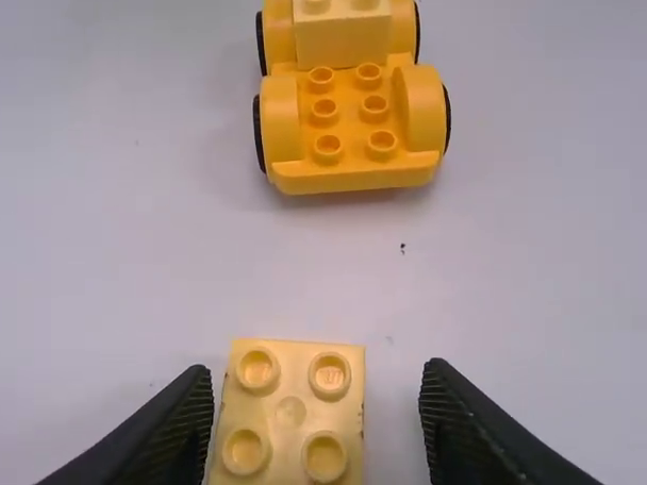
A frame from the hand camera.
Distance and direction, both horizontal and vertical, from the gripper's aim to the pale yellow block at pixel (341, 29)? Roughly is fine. right 1 centimetre and up 7 centimetres
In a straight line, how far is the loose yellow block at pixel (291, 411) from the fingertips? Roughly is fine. about 1 centimetre
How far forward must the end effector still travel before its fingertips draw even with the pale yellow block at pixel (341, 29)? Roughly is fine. about 8 centimetres
